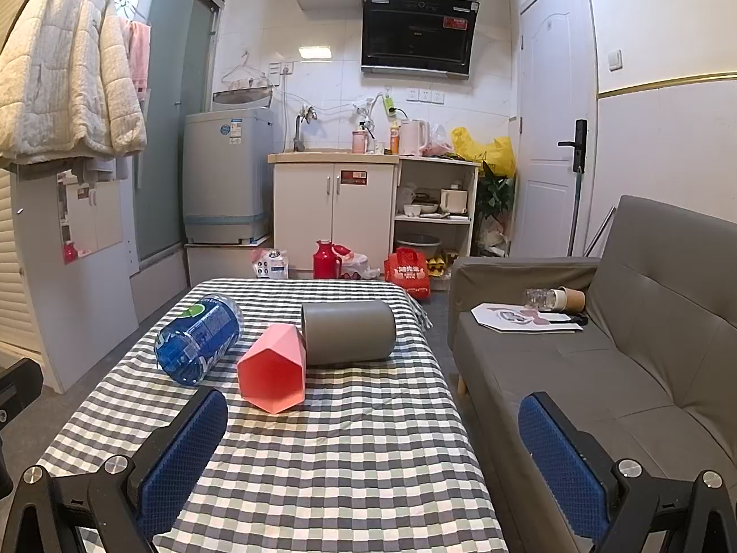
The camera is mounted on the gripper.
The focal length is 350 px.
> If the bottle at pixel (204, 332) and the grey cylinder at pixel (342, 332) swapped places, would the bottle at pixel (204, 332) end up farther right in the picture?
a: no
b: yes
b: yes
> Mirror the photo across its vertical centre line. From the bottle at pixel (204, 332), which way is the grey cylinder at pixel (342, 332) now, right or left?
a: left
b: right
a: left
